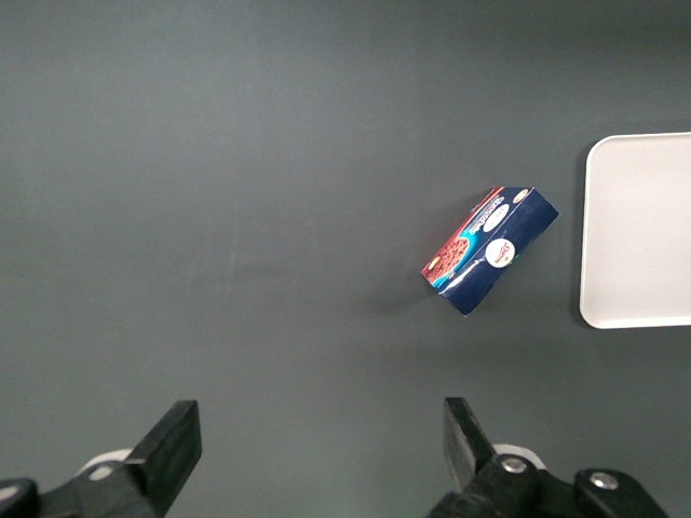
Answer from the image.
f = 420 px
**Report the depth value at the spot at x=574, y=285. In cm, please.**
58.1 cm or so.

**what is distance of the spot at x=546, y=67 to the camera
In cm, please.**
I'd estimate 53.1 cm.

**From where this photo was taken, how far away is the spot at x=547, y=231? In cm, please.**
It's about 56.9 cm away.

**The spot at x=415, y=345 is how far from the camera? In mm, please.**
The depth is 591 mm.

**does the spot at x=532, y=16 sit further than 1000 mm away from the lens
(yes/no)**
No.

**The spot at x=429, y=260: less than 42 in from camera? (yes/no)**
Yes.

